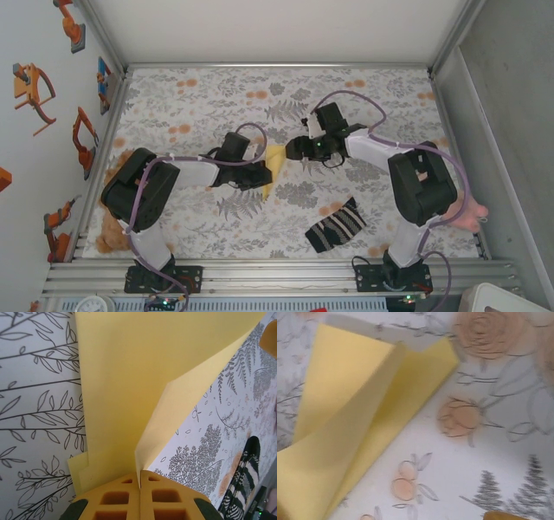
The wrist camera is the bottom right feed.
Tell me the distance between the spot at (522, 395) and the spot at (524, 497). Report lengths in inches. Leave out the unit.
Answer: 1.6
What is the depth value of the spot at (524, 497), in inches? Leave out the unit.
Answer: 4.9
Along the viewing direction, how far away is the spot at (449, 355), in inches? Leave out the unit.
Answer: 5.3
